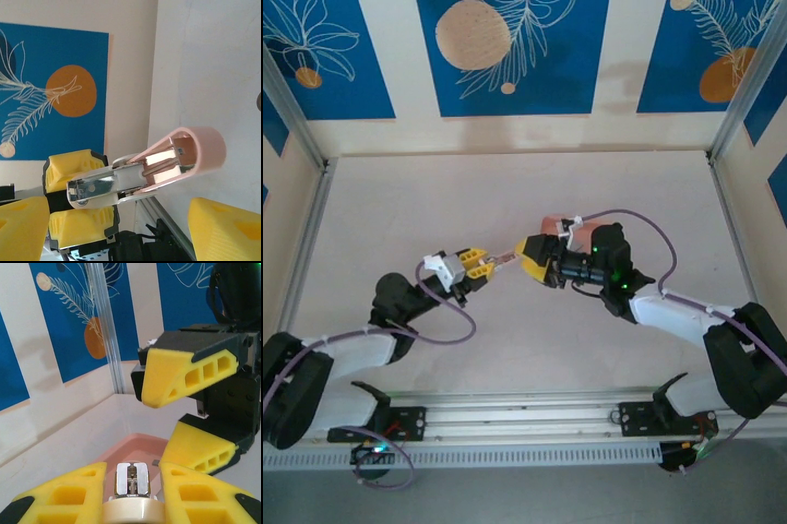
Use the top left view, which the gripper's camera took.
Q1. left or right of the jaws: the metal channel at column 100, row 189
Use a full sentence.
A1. The metal channel at column 100, row 189 lies to the gripper's left.

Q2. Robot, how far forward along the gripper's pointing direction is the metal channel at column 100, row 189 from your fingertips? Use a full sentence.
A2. The forward distance from the fingertips along the tool axis to the metal channel at column 100, row 189 is 0.031 m.

